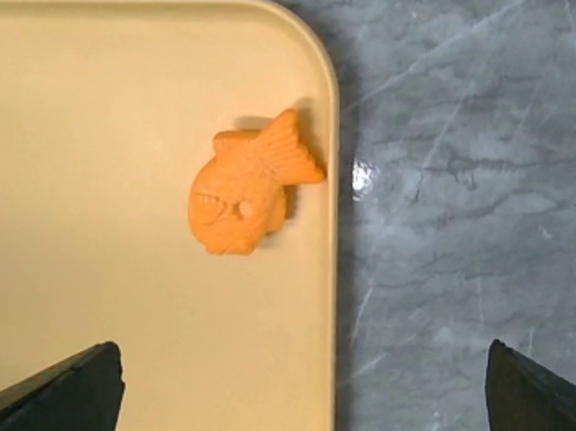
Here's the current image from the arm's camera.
**How far does the camera sit from point [395, 335]? Give it in centimeters.**
Somewhere near 25.9 centimeters.

**What distance is point [108, 283] from the camera at? Give it in centimeters.**
It's 29.2 centimeters away.

**Tell me if point [506, 405] is nearer to the camera than 20 centimeters. Reply YES or NO.**
YES.

**is point [132, 245] behind point [10, 422] depth-wise
Reply YES or NO.**
YES.

**does point [203, 115] exceed 12 centimeters in distance from the camera
Reply YES or NO.**
YES.

